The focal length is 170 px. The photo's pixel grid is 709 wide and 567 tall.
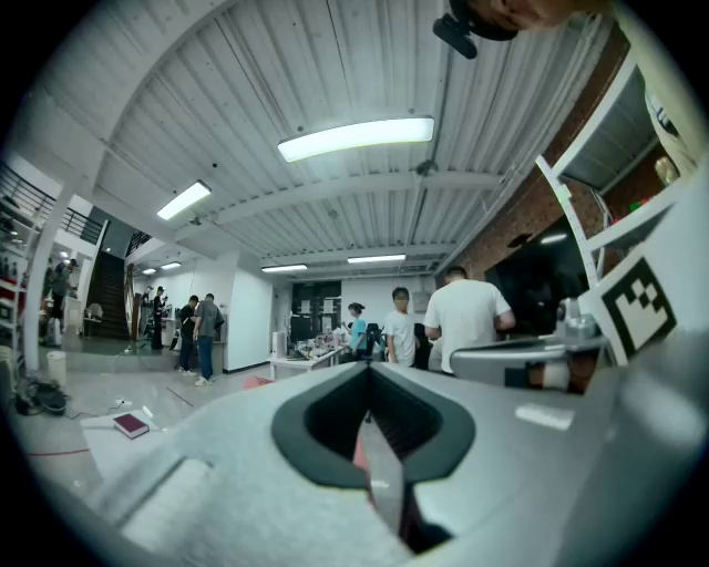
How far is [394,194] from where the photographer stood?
83.87 inches

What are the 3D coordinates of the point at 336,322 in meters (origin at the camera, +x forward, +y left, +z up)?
(4.694, 0.746, -1.228)

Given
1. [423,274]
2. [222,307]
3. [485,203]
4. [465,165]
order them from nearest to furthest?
[465,165], [485,203], [222,307], [423,274]

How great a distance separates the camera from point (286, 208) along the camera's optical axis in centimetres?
228.4

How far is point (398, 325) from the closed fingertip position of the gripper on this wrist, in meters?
1.658

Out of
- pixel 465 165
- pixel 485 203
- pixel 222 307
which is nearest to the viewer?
pixel 465 165

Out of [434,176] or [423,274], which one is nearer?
[434,176]

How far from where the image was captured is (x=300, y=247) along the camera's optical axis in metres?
3.582

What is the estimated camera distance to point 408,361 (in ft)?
5.307

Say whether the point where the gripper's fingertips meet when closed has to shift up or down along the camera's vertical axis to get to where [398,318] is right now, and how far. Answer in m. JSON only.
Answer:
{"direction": "down", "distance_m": 0.346}

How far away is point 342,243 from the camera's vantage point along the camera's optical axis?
3489 mm

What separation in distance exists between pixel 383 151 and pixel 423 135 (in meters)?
0.600

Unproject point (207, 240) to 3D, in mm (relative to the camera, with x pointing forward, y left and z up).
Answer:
(2854, 3392, 868)

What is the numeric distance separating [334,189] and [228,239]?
2765 mm

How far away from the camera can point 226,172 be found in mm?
1452

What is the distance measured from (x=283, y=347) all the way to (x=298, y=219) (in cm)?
197.2

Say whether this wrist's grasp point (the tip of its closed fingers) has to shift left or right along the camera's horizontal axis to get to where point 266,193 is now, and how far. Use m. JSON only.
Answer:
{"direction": "left", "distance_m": 1.300}

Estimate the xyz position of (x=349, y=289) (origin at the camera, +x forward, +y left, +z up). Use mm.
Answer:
(4908, 373, -275)

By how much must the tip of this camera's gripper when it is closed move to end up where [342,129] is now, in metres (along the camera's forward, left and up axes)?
(0.831, 0.145, 1.127)

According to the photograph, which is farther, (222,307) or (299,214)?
(222,307)

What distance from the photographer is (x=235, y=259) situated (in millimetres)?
3279

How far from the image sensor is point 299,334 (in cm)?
221.3

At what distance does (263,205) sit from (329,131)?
4.840 ft

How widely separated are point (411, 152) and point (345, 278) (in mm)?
3810

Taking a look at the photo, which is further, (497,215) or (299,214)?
(299,214)

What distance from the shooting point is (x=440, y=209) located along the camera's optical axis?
7.978 feet

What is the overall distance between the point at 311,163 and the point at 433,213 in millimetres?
1971
